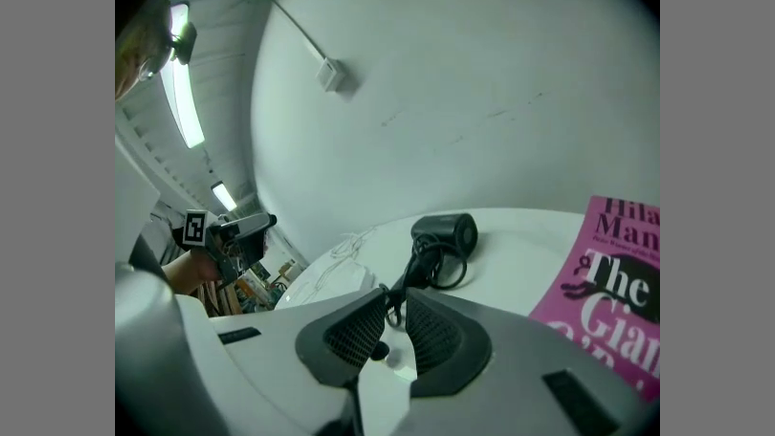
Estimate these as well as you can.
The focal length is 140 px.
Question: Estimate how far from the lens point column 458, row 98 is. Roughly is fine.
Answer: 255 millimetres from the camera.

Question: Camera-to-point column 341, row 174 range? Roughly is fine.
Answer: Approximately 642 millimetres.

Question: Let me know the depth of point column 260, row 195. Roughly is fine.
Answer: Roughly 2335 millimetres.

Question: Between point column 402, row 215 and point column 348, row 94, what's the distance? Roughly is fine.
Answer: Just about 481 millimetres.

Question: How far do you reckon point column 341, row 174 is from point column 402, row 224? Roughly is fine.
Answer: Roughly 368 millimetres in a straight line.

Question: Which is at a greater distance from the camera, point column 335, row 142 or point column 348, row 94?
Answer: Point column 335, row 142, it's more distant.

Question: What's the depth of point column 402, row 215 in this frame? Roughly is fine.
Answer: Looks like 575 millimetres.

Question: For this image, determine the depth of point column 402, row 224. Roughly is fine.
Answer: Estimated at 532 millimetres.

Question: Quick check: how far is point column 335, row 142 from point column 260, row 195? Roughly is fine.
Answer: Best guess: 2903 millimetres.

